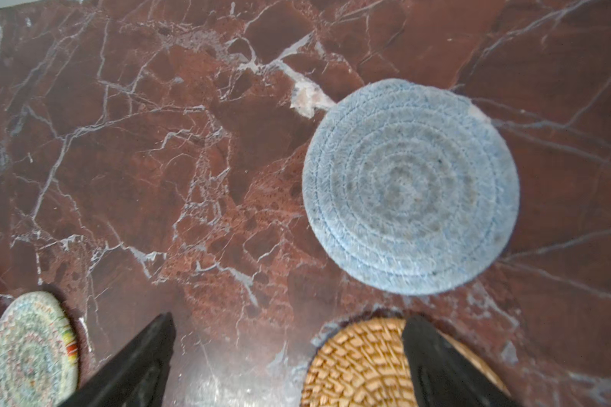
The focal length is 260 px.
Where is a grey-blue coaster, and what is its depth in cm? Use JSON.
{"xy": [410, 186], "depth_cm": 13.9}
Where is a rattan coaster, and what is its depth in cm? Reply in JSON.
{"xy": [360, 361], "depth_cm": 13.9}
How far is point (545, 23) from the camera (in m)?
0.131
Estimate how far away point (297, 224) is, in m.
0.163
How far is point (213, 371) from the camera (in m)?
0.171
